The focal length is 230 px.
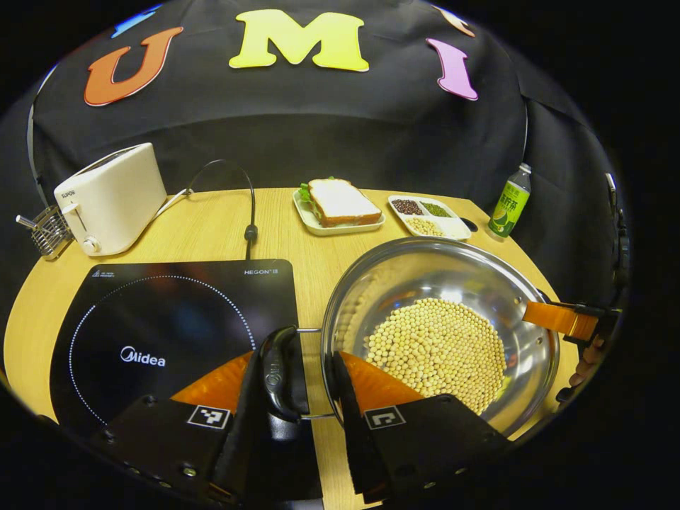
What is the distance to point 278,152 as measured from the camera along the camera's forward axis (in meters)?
0.487

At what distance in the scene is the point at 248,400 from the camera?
7.5 centimetres

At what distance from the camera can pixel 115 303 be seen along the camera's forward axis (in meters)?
0.135

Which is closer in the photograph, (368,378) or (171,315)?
(368,378)

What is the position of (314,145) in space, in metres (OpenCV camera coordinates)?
(-0.054, -0.310, 0.503)

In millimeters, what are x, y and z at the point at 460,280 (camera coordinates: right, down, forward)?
(142, 32, 237)

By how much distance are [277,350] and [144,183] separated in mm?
402

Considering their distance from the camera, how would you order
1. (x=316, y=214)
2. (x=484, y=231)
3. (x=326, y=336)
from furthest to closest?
(x=484, y=231), (x=316, y=214), (x=326, y=336)

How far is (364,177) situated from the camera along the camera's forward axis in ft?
1.898

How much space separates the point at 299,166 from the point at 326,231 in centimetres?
30.3

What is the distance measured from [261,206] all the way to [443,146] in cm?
55.2

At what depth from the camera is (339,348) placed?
0.155 m

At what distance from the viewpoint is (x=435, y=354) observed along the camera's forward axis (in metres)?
0.181

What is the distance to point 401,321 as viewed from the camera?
0.208 meters

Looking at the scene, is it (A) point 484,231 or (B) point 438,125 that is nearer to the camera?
(A) point 484,231

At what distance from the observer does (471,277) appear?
0.770 feet

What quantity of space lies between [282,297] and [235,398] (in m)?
0.117

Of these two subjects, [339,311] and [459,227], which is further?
[459,227]

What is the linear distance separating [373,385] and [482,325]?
197mm

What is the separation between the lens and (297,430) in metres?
0.101

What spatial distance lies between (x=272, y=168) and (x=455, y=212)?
1.498ft

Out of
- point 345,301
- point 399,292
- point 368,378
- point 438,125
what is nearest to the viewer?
point 368,378

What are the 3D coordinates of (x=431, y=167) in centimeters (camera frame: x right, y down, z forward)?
(27.5, -28.5, 58.0)
